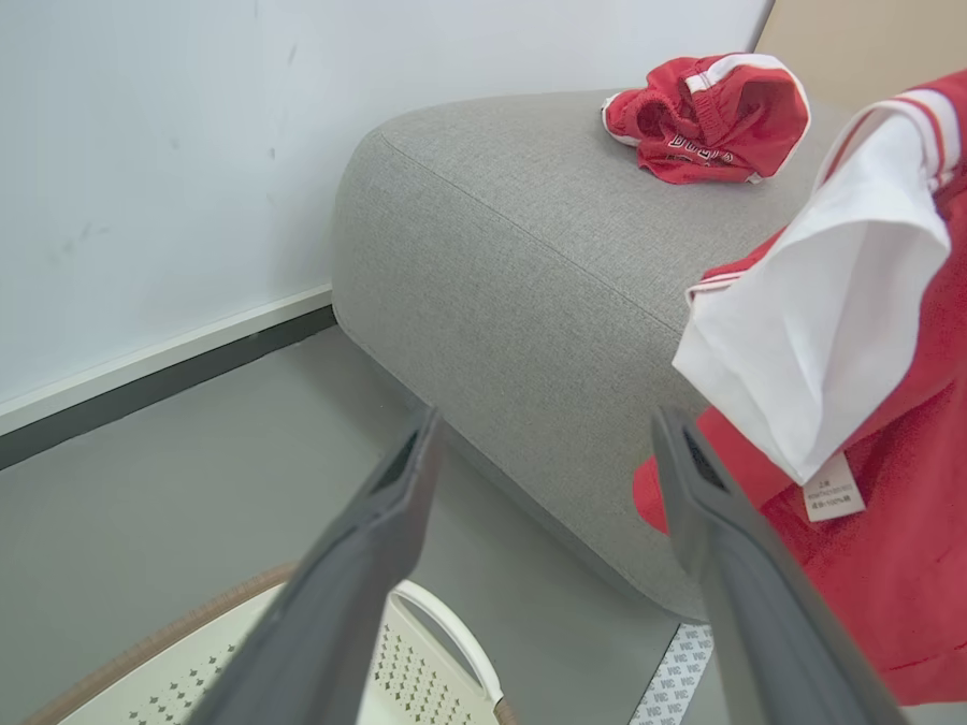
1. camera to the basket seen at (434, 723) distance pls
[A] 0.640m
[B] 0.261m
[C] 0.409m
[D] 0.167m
[C] 0.409m
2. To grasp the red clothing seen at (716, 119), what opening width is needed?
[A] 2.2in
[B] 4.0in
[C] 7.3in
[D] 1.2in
[B] 4.0in
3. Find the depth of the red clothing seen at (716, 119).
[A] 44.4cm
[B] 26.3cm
[A] 44.4cm
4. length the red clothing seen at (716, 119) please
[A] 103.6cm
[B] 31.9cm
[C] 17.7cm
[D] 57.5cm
[C] 17.7cm
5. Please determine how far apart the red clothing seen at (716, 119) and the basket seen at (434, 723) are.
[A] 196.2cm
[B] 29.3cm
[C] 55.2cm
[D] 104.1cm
[C] 55.2cm
